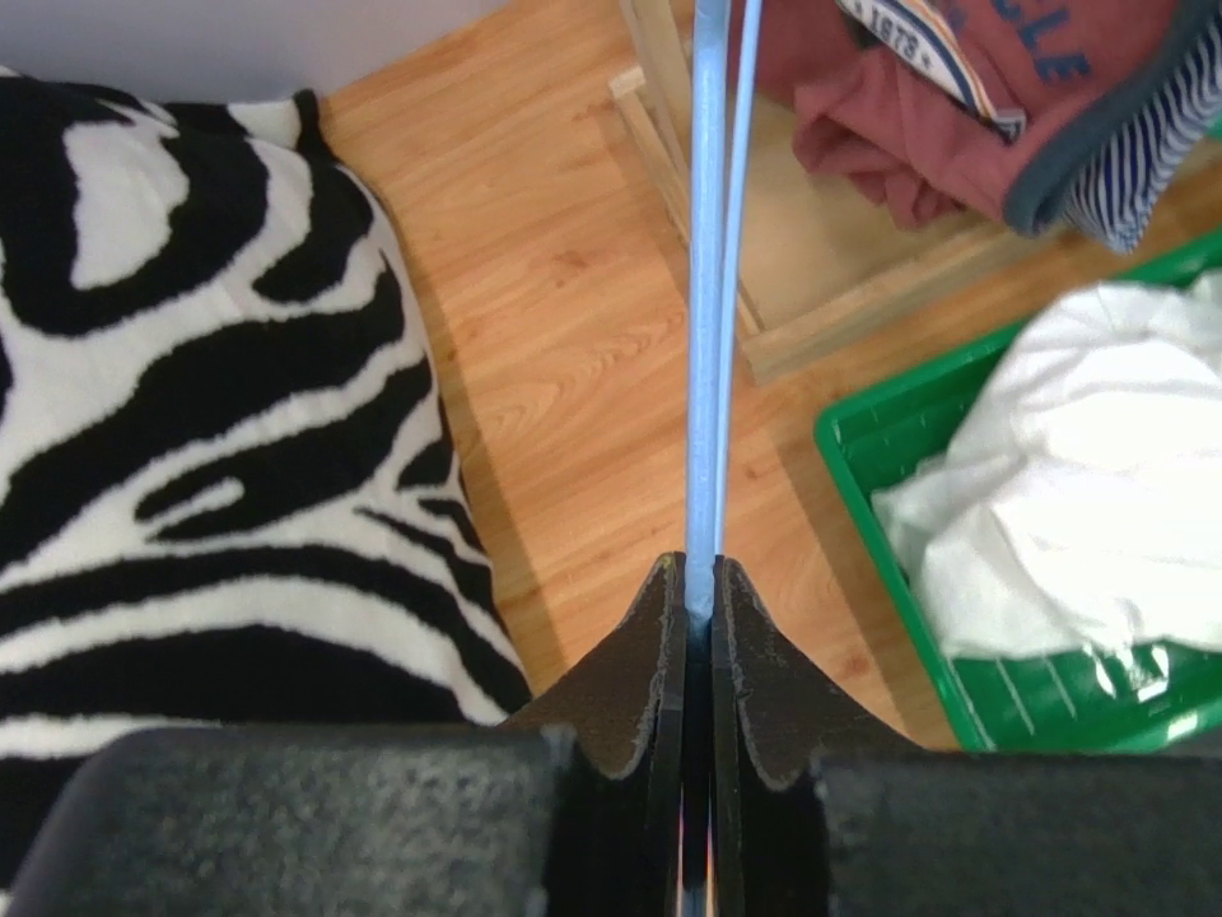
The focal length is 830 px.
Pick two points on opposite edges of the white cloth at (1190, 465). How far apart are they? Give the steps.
True span ~ 20.8 cm
Edge pixels: (1190, 291), (1190, 645)
Span in the image = 645 - 291 = 354 px
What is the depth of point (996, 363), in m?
0.501
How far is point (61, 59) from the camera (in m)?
0.551
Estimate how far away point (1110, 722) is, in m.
0.484
